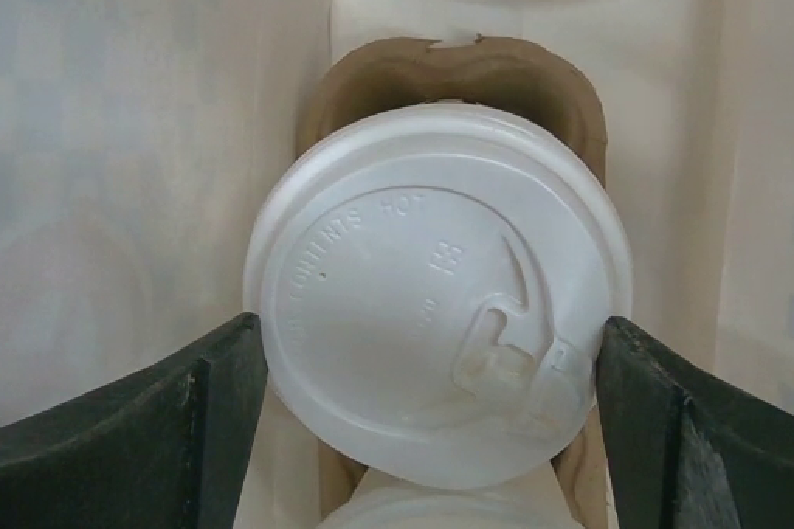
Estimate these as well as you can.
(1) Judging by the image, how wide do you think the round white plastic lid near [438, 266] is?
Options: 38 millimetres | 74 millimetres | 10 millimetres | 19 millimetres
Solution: 74 millimetres
